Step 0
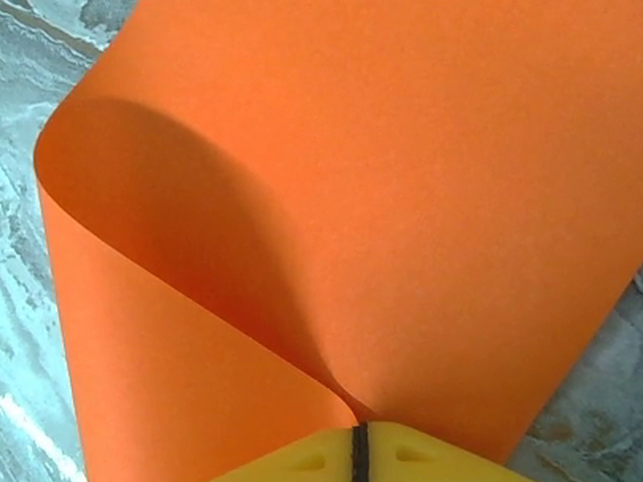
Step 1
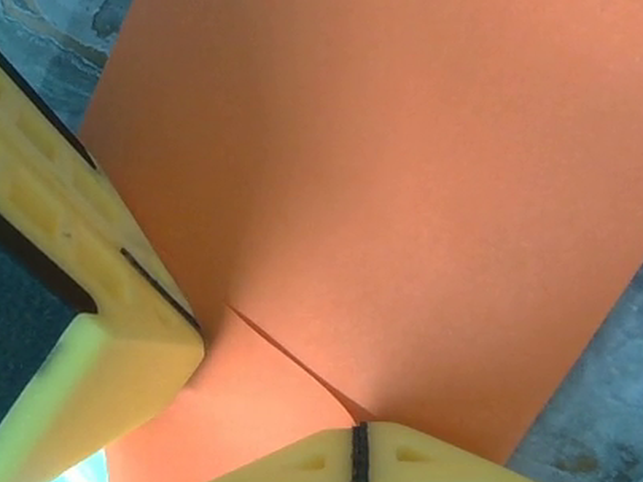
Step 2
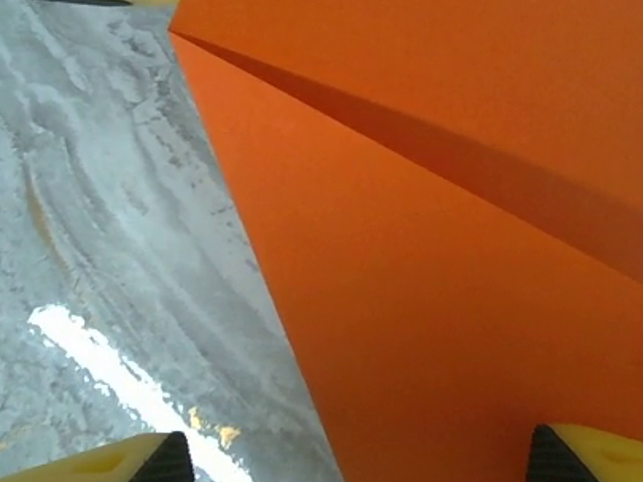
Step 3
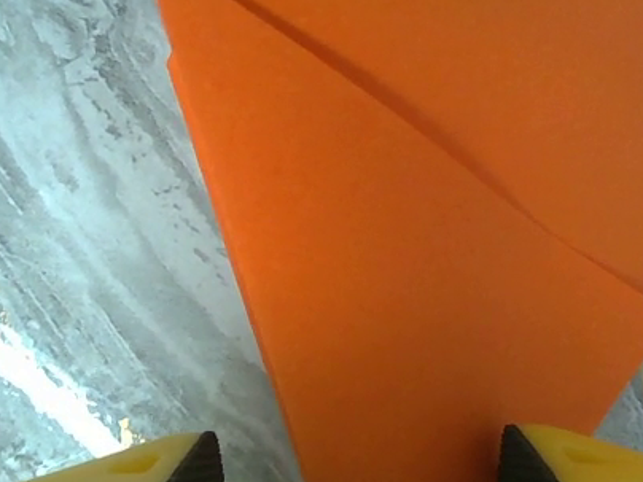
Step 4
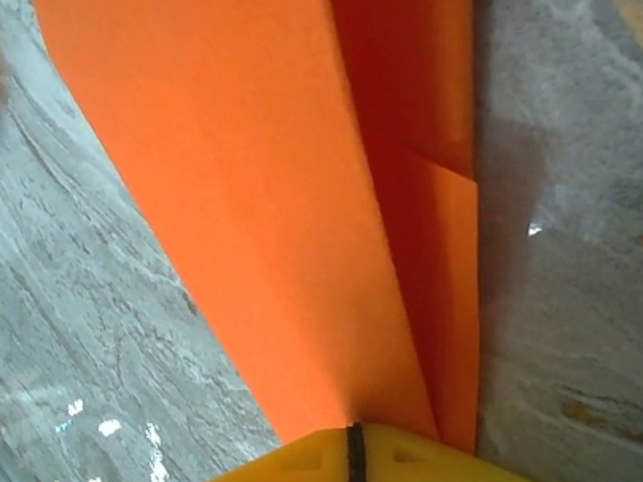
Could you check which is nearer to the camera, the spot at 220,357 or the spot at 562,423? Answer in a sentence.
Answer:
The spot at 220,357 and the spot at 562,423 differ in depth, and the closer of them is the spot at 562,423.
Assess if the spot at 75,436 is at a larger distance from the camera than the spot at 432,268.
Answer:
Yes
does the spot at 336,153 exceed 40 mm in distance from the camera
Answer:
Yes
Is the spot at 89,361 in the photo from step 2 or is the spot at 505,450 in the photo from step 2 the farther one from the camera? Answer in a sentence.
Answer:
Comparing the spot at 89,361 in the photo from step 2 with the spot at 505,450 in the photo from step 2, the object at greater depth is the spot at 89,361 in the photo from step 2.
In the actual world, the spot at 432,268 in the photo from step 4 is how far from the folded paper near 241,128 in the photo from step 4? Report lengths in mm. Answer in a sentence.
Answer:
The distance from the spot at 432,268 in the photo from step 4 to the folded paper near 241,128 in the photo from step 4 is 29 mm.
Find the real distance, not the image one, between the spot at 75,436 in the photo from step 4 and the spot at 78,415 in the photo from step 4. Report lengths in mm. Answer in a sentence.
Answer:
The distance of the spot at 75,436 in the photo from step 4 from the spot at 78,415 in the photo from step 4 is about 15 mm.
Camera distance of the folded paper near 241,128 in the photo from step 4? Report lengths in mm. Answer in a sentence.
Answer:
Looking through the camera, the folded paper near 241,128 in the photo from step 4 is about 78 mm away.
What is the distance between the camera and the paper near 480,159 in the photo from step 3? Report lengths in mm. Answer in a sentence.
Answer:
The distance between the camera and the paper near 480,159 in the photo from step 3 comes out to 99 mm.
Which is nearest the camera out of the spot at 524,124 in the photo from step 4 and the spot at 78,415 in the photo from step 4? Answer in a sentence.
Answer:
Looking at the spot at 524,124 in the photo from step 4 and the spot at 78,415 in the photo from step 4, the camera sits closer to the spot at 524,124 in the photo from step 4.
